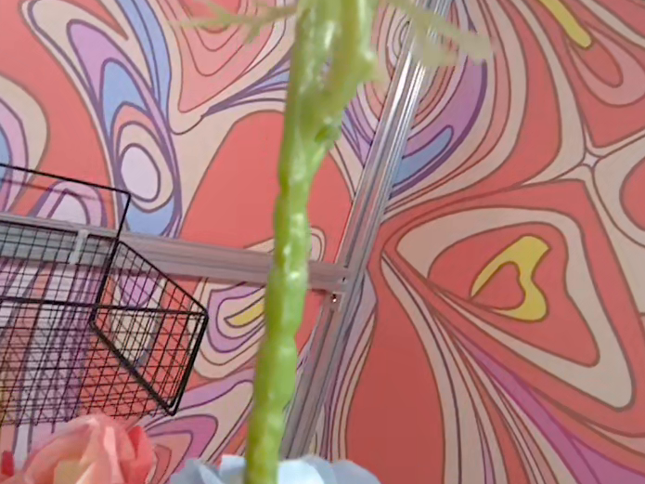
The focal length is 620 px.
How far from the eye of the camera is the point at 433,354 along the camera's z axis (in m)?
0.851

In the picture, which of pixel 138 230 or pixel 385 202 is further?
pixel 385 202

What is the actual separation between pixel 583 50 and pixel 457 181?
206 millimetres

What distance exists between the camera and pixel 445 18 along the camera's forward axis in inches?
34.73

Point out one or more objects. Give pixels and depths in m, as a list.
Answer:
- held flower [288, 251]: 0.101 m

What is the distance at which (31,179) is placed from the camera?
54.5 cm

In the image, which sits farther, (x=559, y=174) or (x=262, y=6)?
(x=559, y=174)

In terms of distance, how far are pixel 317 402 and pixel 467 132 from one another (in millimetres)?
422

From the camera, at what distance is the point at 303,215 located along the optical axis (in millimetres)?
102

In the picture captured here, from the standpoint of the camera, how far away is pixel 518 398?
2.565ft

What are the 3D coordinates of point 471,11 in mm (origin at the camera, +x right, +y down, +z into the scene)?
(198, -296, 856)

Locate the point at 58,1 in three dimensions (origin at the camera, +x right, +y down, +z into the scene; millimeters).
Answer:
(-239, -203, 519)

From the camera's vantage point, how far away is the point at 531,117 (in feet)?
2.619

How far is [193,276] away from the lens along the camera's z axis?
2.401 ft

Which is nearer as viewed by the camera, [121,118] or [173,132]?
[121,118]

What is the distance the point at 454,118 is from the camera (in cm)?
86.1

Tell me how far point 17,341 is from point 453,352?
52.3cm

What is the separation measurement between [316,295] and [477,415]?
253 millimetres
